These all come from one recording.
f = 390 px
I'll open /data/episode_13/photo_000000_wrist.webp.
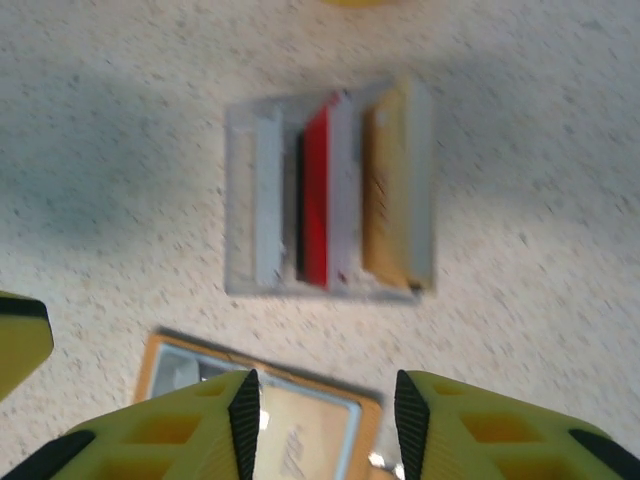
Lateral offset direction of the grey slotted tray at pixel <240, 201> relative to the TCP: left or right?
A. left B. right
A. left

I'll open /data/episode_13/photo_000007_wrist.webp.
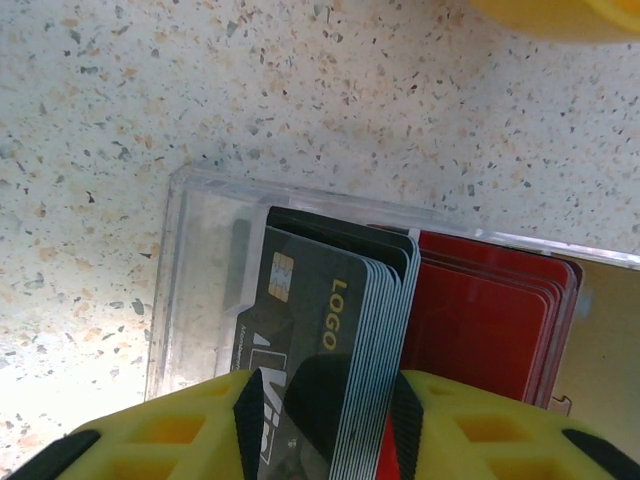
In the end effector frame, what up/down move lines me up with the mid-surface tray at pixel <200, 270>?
1.1 cm up

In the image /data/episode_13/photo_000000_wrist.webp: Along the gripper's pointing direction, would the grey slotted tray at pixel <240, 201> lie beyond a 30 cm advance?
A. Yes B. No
B. No

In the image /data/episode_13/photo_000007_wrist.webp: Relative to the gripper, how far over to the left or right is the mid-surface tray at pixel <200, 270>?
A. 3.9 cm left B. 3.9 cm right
A. 3.9 cm left

